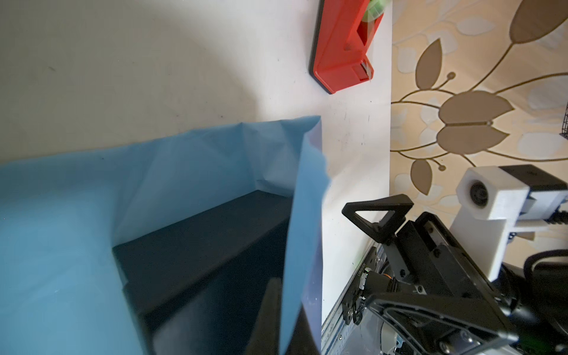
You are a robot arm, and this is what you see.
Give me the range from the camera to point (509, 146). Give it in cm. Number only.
48.5
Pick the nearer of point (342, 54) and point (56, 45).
point (56, 45)
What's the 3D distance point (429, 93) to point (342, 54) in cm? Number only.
46.6
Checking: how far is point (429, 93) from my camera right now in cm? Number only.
55.0
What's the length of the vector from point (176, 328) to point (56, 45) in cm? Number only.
14.6
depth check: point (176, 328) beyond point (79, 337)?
no
